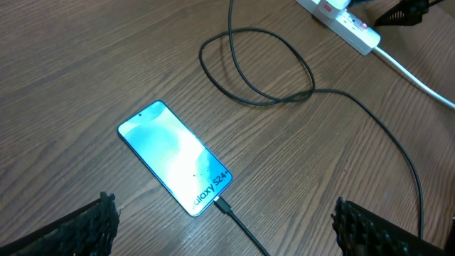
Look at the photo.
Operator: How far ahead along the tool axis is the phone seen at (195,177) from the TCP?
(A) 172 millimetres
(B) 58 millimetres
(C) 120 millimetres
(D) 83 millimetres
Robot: (A) 172 millimetres
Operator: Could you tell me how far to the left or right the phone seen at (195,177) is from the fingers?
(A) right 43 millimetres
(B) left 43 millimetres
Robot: (B) left 43 millimetres
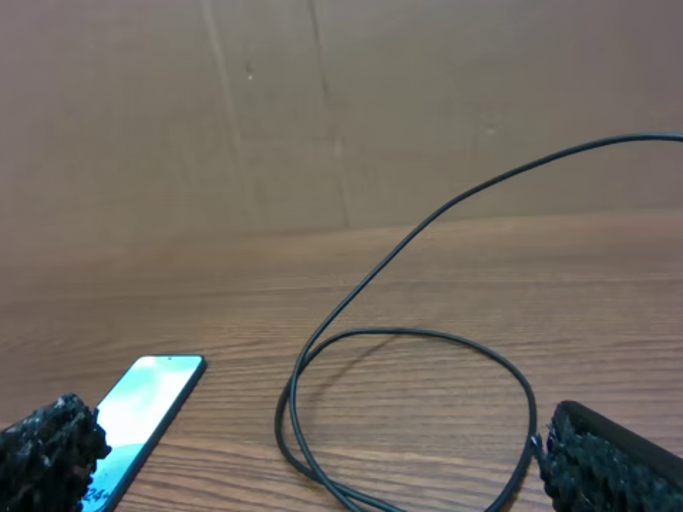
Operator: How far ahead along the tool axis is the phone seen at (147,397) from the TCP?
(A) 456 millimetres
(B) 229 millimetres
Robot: (B) 229 millimetres
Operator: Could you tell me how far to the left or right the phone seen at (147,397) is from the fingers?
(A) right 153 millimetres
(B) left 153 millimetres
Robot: (B) left 153 millimetres
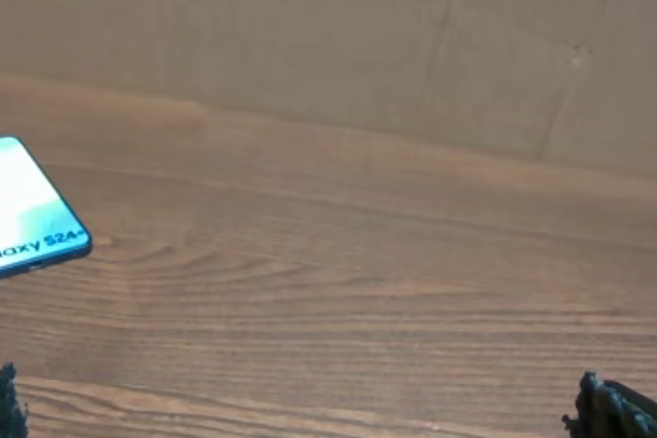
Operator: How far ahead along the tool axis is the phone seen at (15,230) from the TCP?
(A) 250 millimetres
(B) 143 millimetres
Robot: (A) 250 millimetres
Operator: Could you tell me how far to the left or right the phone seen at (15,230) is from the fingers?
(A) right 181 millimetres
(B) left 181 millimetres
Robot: (B) left 181 millimetres
